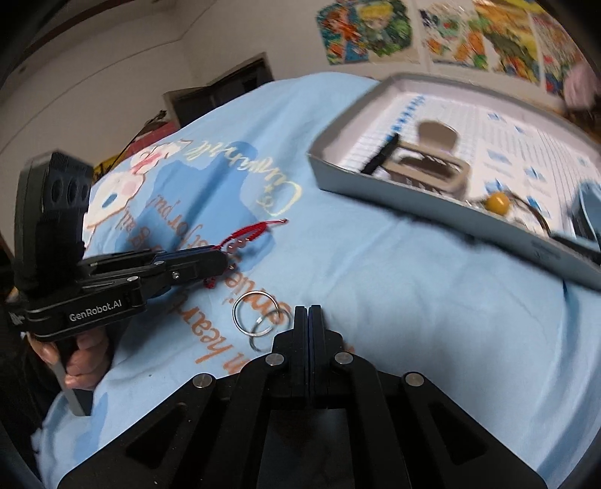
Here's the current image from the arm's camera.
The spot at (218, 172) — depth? 21.0 cm
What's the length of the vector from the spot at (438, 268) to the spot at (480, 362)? 5.8 cm
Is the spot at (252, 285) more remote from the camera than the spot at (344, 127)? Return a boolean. false
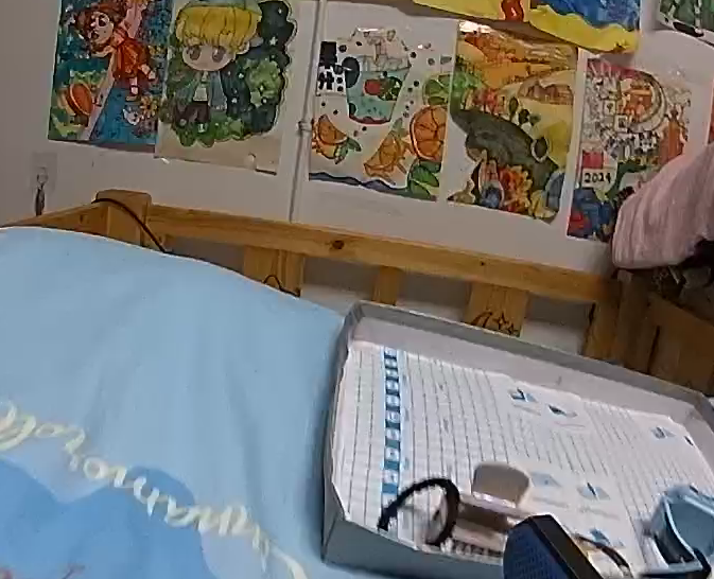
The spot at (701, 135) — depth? 123.4 cm
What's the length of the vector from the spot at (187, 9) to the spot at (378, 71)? 39.4 cm
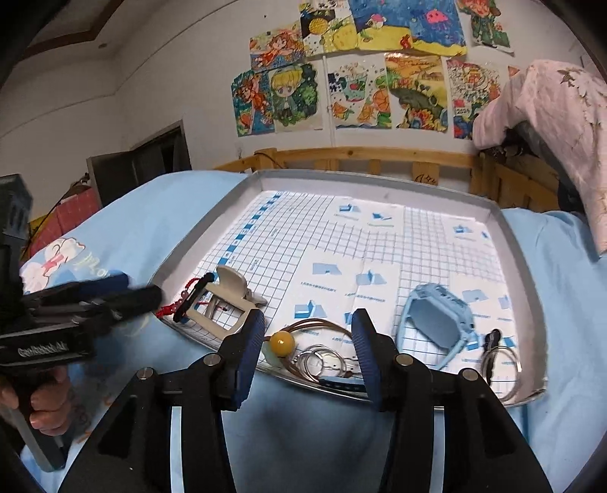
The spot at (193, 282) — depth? 22.1 cm
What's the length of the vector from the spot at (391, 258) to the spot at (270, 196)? 19.1 cm
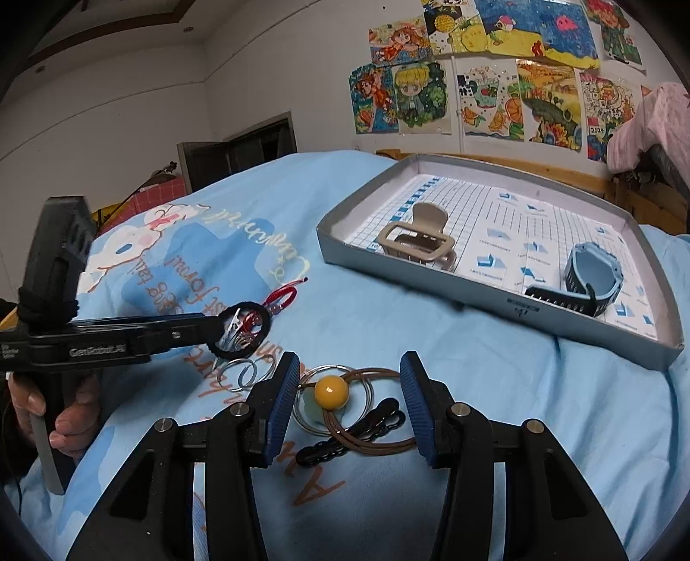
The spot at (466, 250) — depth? 22.2 cm
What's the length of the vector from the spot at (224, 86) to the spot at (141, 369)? 239.0 cm
